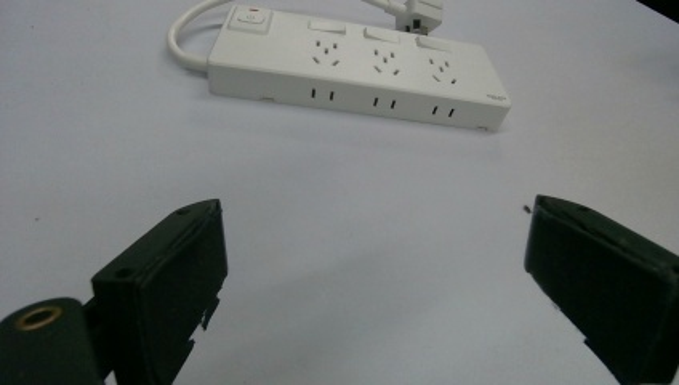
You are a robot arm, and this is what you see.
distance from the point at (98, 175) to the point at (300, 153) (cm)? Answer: 11.0 cm
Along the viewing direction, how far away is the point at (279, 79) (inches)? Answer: 9.1 in
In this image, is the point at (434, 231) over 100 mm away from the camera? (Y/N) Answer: Y
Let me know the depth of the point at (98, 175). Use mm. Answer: 181 mm
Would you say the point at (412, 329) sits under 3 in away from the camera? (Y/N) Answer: N
